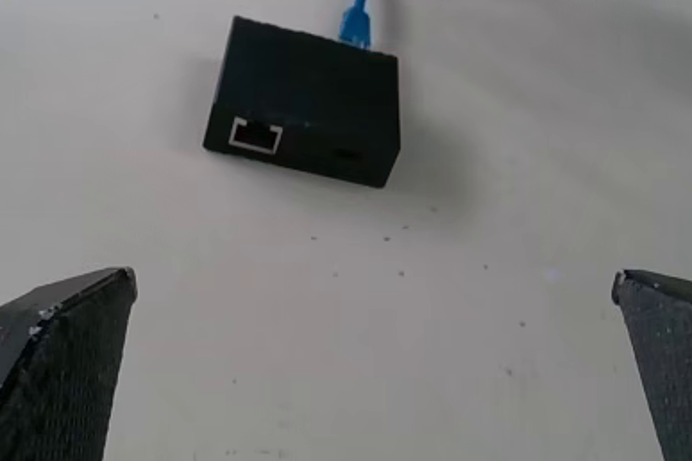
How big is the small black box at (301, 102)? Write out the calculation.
Real span ≈ 5.7 cm
Edges: (218, 82), (397, 125)
Span in the image = √((397 - 218)² + (125 - 82)²) = 184 px
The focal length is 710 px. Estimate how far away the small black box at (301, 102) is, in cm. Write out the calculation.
Depth = focal length · real span / span in the image = 710 · 5.7 / 184 = 22.0 cm
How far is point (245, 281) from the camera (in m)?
0.20
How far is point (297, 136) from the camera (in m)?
0.21
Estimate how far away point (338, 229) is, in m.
0.22
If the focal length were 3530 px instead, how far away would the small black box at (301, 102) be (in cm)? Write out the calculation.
Depth = focal length · real span / span in the image = 3530 · 5.7 / 184 = 109.4 cm
